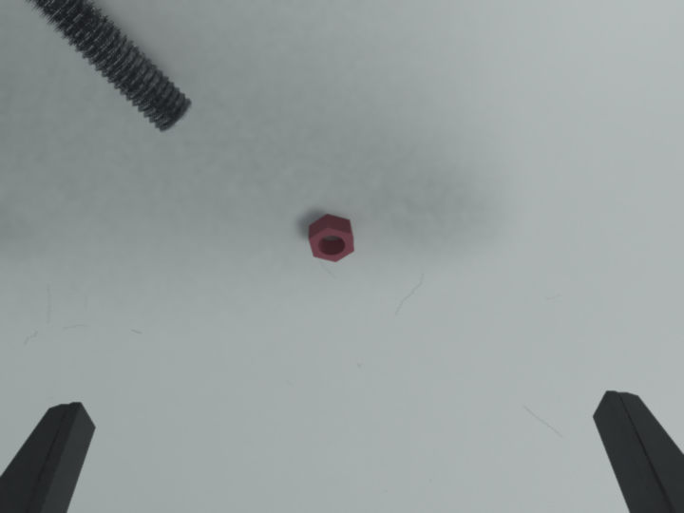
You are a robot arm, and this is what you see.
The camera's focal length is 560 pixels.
camera to the nut near (331, 246) distance pls
About 13.2 centimetres from the camera.
distance camera the spot at (149, 289)
14.5 centimetres or so.
Find the real distance, not the image one, between the spot at (678, 411) and the nut near (331, 246).
Best guess: 14.4 centimetres.
